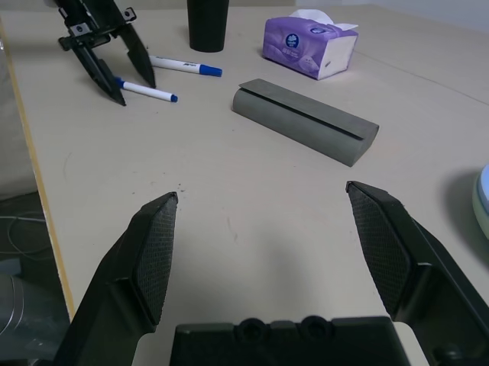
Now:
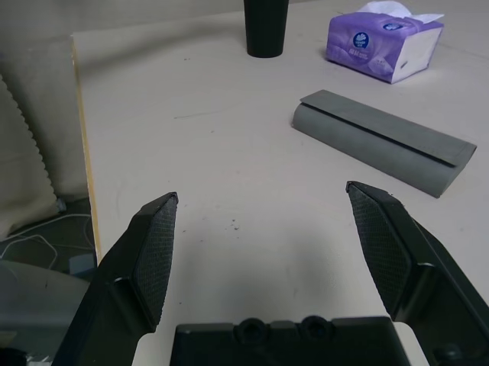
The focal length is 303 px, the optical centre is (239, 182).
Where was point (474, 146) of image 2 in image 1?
[377, 126]
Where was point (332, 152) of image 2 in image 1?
[267, 132]
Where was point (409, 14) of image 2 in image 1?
[331, 22]
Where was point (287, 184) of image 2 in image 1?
[228, 156]
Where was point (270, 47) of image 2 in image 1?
[212, 42]
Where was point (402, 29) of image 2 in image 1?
[325, 33]
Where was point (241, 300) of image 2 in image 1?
[188, 245]
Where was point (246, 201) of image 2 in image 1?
[191, 169]
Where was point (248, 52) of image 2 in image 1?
[191, 47]
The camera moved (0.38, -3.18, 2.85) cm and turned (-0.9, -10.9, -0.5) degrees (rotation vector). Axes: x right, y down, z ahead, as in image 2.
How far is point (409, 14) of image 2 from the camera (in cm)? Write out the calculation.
In image 1: (331, 22)
Lens distortion: small
Corrected for the turn = (331, 22) rotated by (0.9, 10.9, 0.5) degrees = (401, 3)
Shift in y = 3 - 14 = -11 px
Pixels from centre = 3 - 182 = -179 px
Depth = (focal length * move down - pixels from centre * move ahead) / shift = (303 * (-3.18) - (-179) * 2.85) / (-11) = (-963.54 - (-510.15)) / (-11) = -453.39 / (-11) = 41.2 cm
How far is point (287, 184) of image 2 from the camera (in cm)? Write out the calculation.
In image 1: (228, 156)
Lens distortion: small
Corrected for the turn = (228, 156) rotated by (0.9, 10.9, 0.5) degrees = (286, 151)
Shift in y = 151 - 184 = -33 px
Pixels from centre = 151 - 182 = -31 px
Depth = (focal length * move down - pixels from centre * move ahead) / shift = (303 * (-3.18) - (-31) * 2.85) / (-33) = (-963.54 - (-88.35)) / (-33) = -875.19 / (-33) = 26.5 cm
